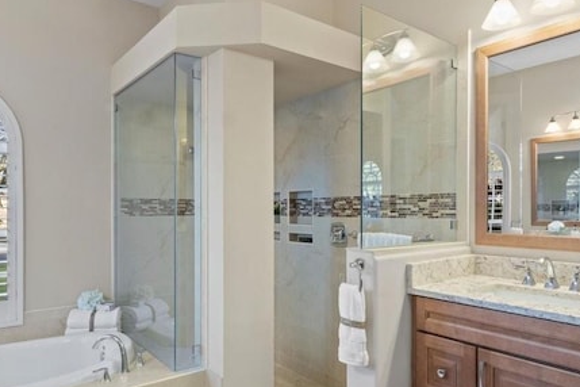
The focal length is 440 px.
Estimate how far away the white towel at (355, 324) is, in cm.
188.6
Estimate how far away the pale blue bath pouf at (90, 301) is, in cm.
312.7
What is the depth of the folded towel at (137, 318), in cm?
309.2
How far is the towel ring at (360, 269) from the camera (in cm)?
193.0
